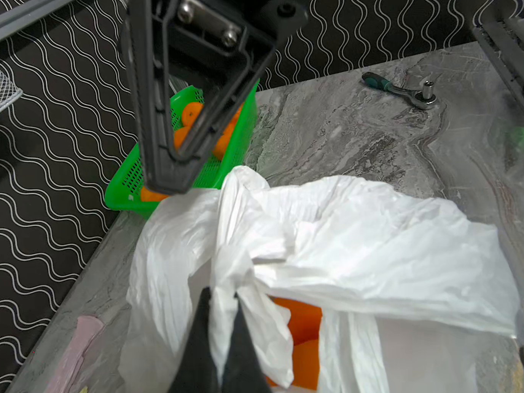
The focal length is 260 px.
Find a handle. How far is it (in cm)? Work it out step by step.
Pixel: (375, 80)
Opposite edges: (362, 74), (389, 88)
Apparent span = sqrt((389 - 362)**2 + (88 - 74)**2) = 30 px
Real span ~ 6.2 cm
Depth = focal length * real span / apparent span = 260 * 6.2 / 30 = 53.7 cm
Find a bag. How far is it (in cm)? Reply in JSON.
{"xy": [378, 255], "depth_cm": 10.1}
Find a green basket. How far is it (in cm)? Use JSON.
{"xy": [126, 184], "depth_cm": 53.3}
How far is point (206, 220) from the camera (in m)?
0.14
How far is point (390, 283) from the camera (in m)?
0.10
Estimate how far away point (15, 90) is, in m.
0.37
